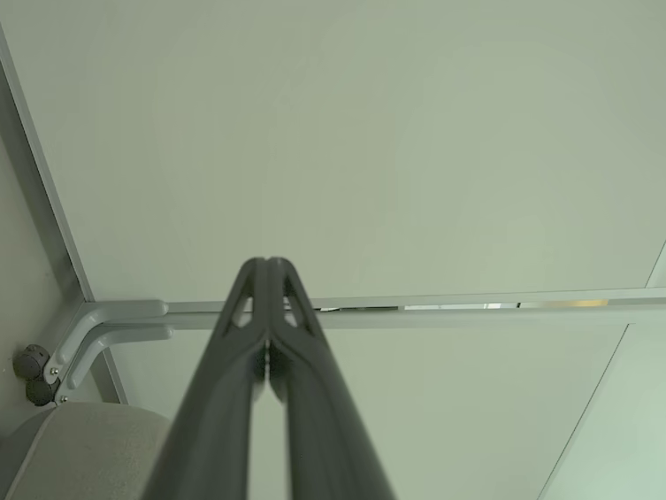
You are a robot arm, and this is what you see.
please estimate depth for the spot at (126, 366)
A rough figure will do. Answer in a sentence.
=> The spot at (126, 366) appears at a camera distance of 0.98 m.
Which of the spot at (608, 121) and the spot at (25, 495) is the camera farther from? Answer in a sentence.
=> Of the spot at (608, 121) and the spot at (25, 495), the one with the larger depth is the spot at (608, 121).
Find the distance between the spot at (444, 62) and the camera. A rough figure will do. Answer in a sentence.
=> From where the picture was taken, the spot at (444, 62) is about 0.74 m away.
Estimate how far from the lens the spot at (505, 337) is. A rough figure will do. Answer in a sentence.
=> The camera is separated from the spot at (505, 337) by 1.03 m.
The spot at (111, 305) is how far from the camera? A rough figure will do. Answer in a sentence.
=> The spot at (111, 305) appears at a camera distance of 0.89 m.
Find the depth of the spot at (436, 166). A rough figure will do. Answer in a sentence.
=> Looking through the camera, the spot at (436, 166) is about 0.83 m away.
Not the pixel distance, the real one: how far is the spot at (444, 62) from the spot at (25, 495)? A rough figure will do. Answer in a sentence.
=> The direct distance between the spot at (444, 62) and the spot at (25, 495) works out to 0.92 m.
